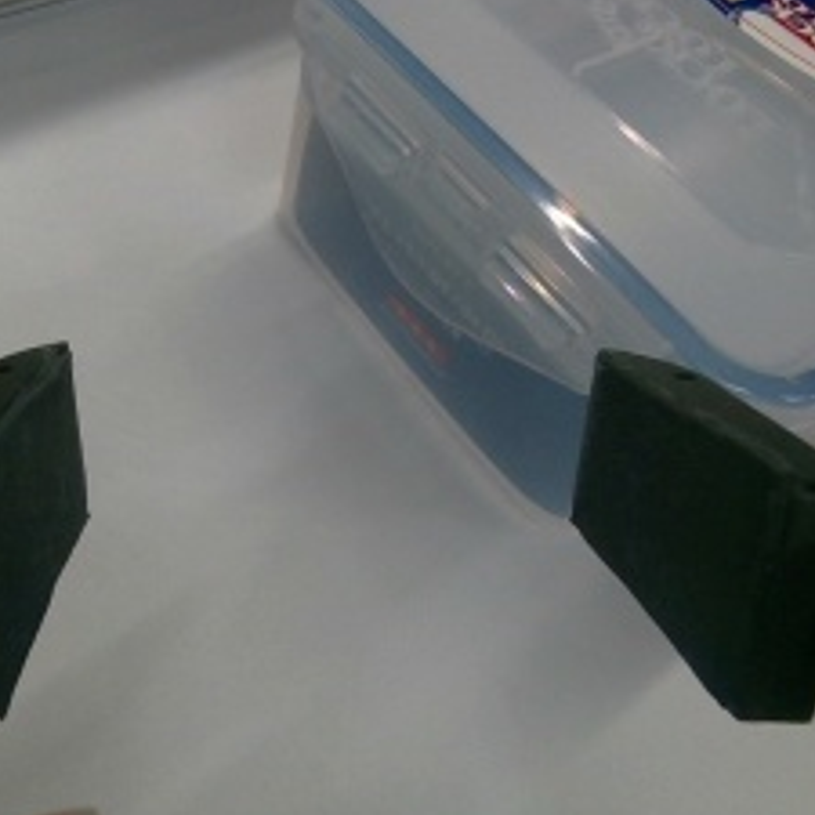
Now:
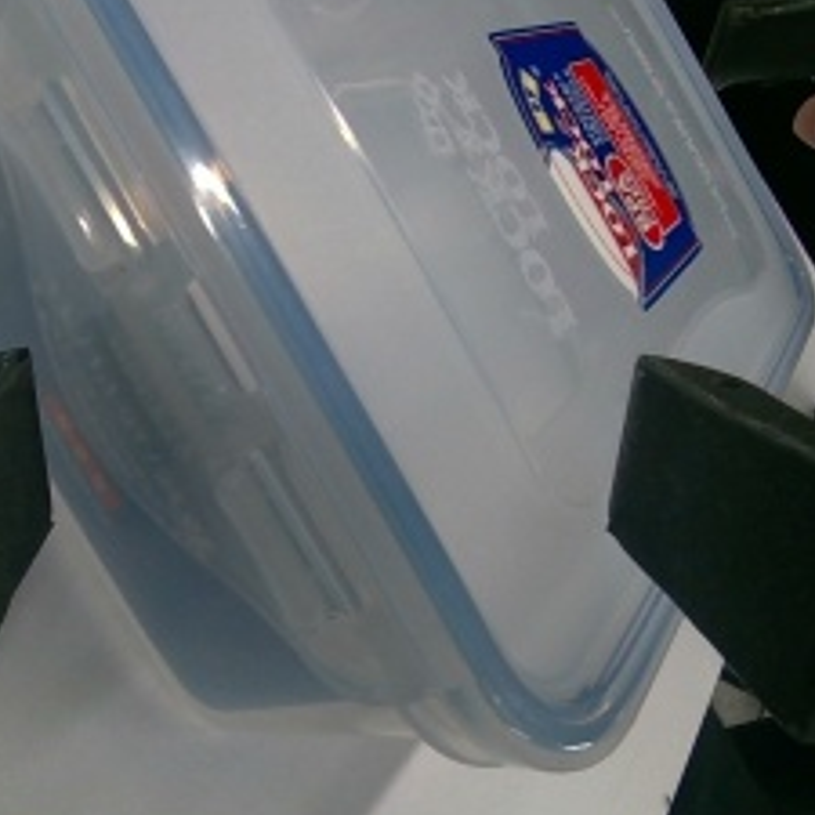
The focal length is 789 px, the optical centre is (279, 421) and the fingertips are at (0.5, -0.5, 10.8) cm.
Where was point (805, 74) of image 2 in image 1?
out of view
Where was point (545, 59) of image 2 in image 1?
out of view
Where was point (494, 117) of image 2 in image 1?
[674, 5]
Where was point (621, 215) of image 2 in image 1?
out of view
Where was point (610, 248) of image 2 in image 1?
out of view
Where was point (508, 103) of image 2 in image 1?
out of view
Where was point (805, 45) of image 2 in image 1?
out of view
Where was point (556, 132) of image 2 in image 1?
out of view
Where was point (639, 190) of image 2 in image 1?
out of view
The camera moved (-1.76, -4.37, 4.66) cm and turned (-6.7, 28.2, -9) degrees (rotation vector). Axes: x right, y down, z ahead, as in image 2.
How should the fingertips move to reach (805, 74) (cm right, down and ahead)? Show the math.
In image 1: out of view, so can't triangulate
Depth by eye ≈ 24.0 cm
Right of the camera ≈ 16.2 cm
Down from the camera ≈ -10.7 cm
From the fingertips = (right, down, depth) − fingertips = (16.2, -10.7, 24.0) − (0.5, -0.5, 10.8) = (15.7, -10.2, 13.2) cm
Would closing now pinch that exact spot? no
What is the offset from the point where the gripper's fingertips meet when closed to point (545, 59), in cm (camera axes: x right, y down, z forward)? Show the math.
In image 1: out of view, so can't triangulate
Depth by eye ≈ 13.4 cm
Right of the camera = (x − centre x) × depth / focal length = (545 − 279) × 13.4 / 789 = 4.5 cm
Down from the camera = (y − centre y) × depth / focal length = (59 − 421) × 13.4 / 789 = -6.1 cm
From the fingertips = (right, down, depth) − fingertips = (4.5, -6.1, 13.4) − (0.5, -0.5, 10.8) = (4.0, -5.6, 2.6) cm
Would closing now pinch that exact spot? no
